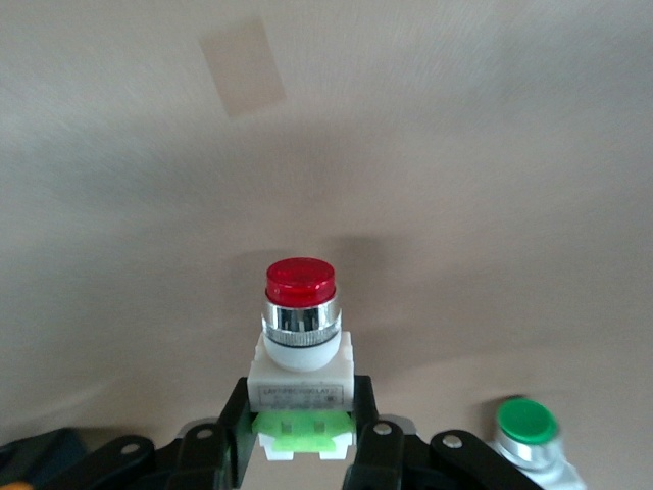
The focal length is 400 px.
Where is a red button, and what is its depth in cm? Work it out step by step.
Location: (300, 281)
Opposite edges: (267, 282), (334, 282)
Size in the image = 334 − 267 = 67 px
Real size ≈ 2.2 cm
Depth = focal length × real size ÷ size in the image = 400 × 2.2 ÷ 67 = 13.1 cm
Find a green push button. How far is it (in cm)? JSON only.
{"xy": [526, 421], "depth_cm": 17.9}
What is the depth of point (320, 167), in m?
0.151
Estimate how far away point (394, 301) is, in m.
0.171
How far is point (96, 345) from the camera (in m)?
0.178
